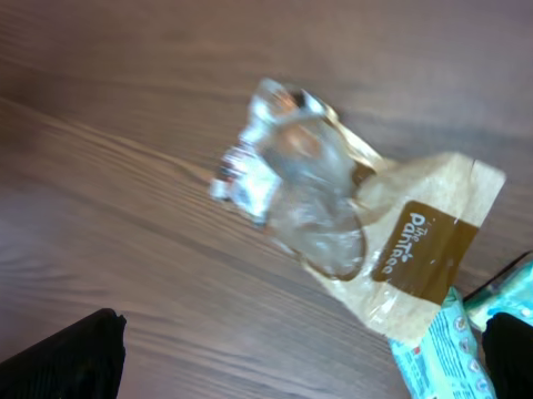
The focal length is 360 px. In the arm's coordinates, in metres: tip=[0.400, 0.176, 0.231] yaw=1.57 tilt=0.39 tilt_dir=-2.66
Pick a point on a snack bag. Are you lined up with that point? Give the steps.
Snack bag: pixel (406, 239)
Where the gripper would land: (359, 226)
Error right in the image ≈ 0.035 m
Error up in the image ≈ -0.011 m
Image right, in the arm's axes = (cos(yaw), sin(yaw)) = (cos(1.57), sin(1.57)) = (0.001, 1.000)
Image up, in the arm's axes = (-sin(yaw), cos(yaw)) = (-1.000, 0.001)
Move = error right × image right + error up × image up = 0.035 × (0.001, 1.000) + (-0.011) × (-1.000, 0.001) = (0.011, 0.035) m
Goal = tip + move = (0.400, 0.176) + (0.011, 0.035) = (0.411, 0.211) m
Length of the move = √(0.011² + 0.035²) = 0.037 m
Lined up (within 0.02 m)? 0.037 ≥ 0.02, so no
